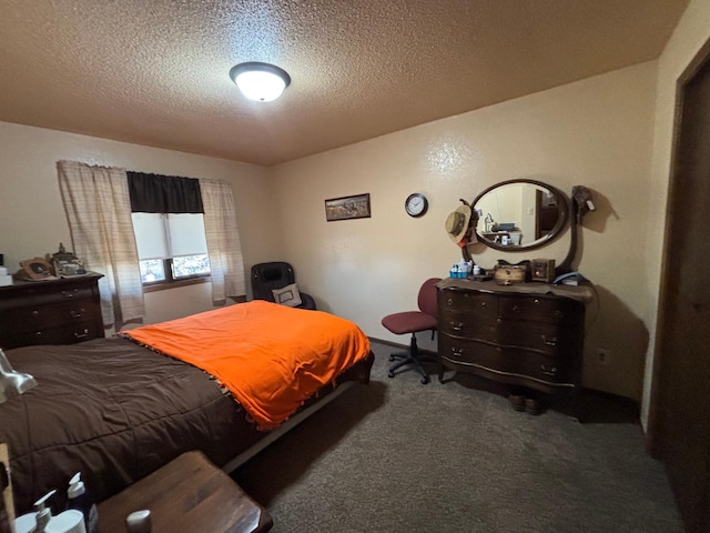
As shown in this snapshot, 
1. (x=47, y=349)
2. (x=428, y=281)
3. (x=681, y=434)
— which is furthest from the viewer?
(x=428, y=281)

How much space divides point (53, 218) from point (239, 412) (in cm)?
274

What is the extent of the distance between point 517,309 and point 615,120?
1.50 m

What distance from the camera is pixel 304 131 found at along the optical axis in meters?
2.98

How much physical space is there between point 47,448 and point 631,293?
3339 millimetres

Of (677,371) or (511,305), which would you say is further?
(511,305)

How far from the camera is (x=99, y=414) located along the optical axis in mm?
1239

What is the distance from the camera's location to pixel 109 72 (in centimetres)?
180

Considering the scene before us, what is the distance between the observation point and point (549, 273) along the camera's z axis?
2289 millimetres

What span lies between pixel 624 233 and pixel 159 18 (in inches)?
122

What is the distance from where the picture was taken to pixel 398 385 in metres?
2.67

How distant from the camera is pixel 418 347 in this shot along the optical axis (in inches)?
131

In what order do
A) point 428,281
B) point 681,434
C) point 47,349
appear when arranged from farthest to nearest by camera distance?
1. point 428,281
2. point 47,349
3. point 681,434

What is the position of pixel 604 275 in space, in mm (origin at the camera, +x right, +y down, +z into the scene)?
(1889, 72, 2252)

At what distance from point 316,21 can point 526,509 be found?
263 cm

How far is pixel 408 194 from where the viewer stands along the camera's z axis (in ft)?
10.4

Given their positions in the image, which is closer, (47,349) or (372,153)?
(47,349)

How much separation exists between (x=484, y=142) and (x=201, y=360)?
2781 mm

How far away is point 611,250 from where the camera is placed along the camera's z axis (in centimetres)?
221

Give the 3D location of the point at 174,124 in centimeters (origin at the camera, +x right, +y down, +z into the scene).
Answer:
(-162, -127, 266)

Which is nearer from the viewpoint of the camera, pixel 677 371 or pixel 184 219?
pixel 677 371

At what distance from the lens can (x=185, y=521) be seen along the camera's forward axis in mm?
947

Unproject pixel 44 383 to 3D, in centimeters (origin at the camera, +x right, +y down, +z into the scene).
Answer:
(-148, 56, 141)
